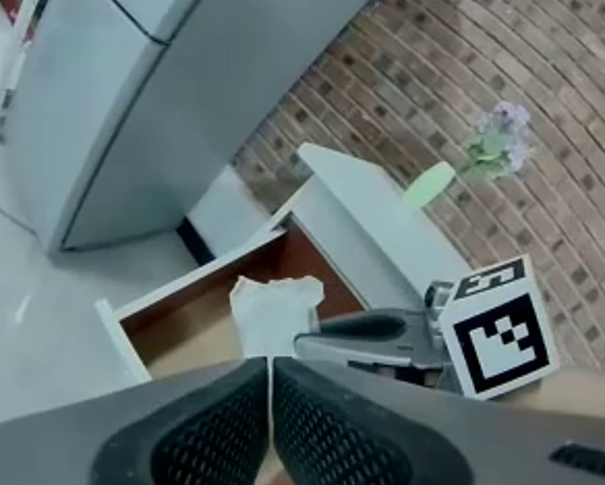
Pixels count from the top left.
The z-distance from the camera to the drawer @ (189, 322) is 465 millimetres.
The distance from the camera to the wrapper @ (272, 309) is 269 millimetres.
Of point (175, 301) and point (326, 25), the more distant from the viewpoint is point (326, 25).
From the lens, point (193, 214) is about 1216 millimetres away.
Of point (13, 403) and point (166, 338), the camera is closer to point (166, 338).
